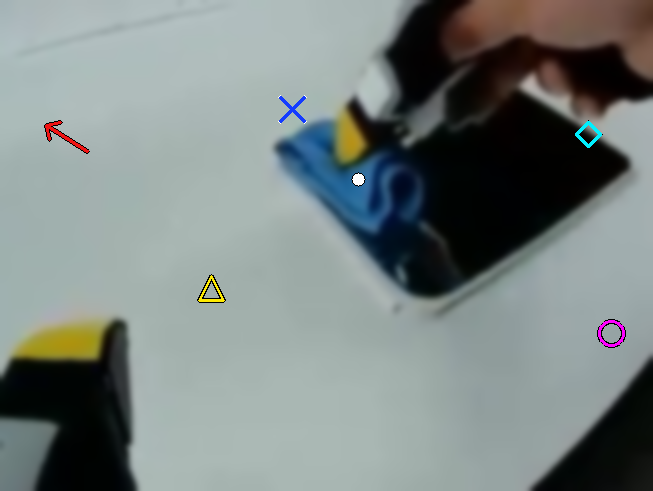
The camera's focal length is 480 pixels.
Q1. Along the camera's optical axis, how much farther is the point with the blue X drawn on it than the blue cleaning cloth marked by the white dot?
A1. around 12.7 centimeters

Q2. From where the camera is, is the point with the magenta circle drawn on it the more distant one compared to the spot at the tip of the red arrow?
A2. no

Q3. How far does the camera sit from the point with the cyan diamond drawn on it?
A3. around 36.1 centimeters

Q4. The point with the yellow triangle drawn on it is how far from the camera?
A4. around 27.3 centimeters

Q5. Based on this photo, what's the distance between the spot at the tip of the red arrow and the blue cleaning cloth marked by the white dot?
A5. around 32.5 centimeters

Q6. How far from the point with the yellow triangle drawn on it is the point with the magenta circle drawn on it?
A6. around 22.8 centimeters

